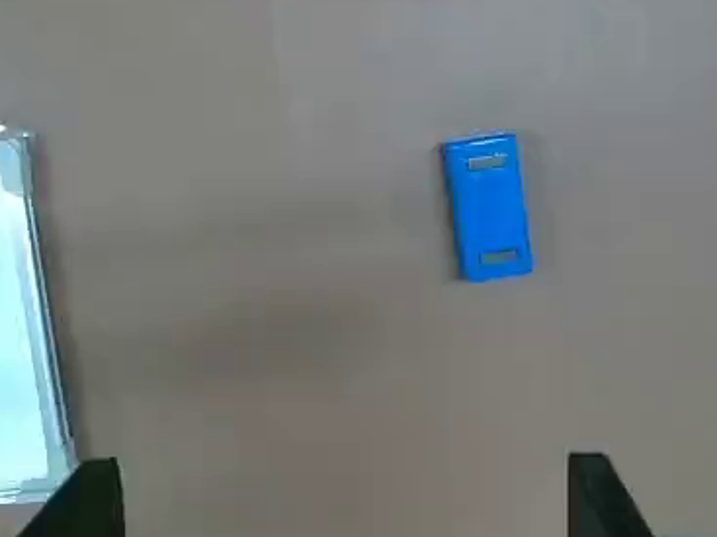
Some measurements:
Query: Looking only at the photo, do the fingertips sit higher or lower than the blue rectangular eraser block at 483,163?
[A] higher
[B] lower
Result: B
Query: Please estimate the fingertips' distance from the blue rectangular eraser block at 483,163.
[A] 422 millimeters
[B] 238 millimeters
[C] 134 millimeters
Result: A
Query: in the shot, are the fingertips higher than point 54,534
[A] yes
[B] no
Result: A
